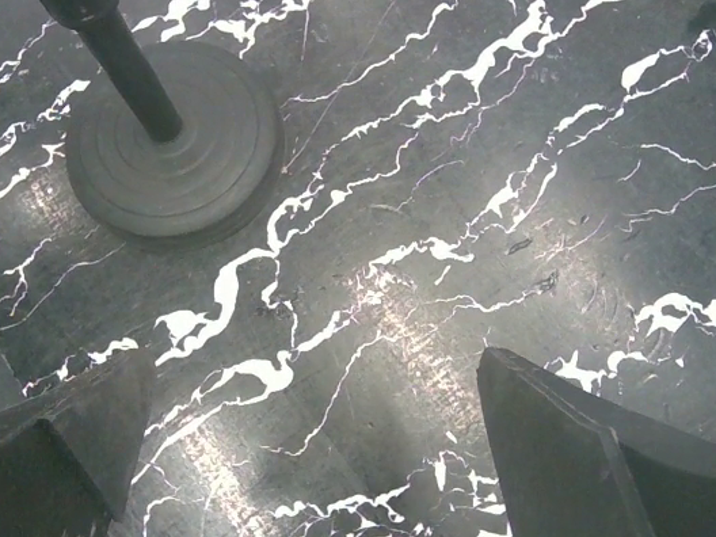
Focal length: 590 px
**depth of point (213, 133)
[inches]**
roughly 10.8 in

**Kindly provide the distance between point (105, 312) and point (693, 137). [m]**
roughly 0.301 m

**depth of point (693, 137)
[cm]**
roughly 30.1 cm

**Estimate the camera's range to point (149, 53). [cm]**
roughly 29.8 cm

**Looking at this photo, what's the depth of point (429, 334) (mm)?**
roughly 274 mm

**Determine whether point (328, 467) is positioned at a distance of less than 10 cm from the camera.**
no

